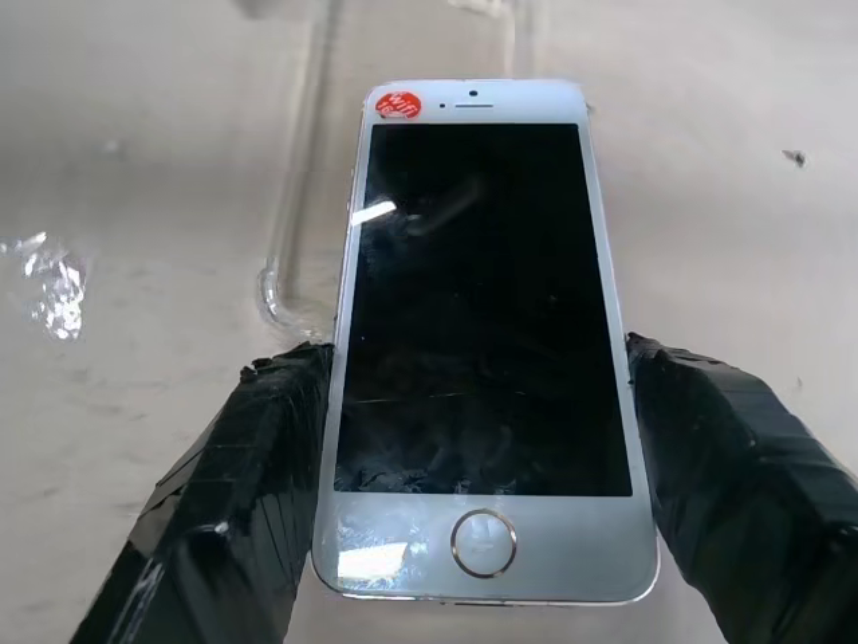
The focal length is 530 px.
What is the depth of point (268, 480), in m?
0.064
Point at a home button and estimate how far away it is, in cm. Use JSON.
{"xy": [484, 542], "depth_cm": 8.6}
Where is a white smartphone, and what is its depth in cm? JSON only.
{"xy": [484, 475], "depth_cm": 9.1}
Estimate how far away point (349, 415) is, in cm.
9.6
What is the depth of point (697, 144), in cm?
14.8
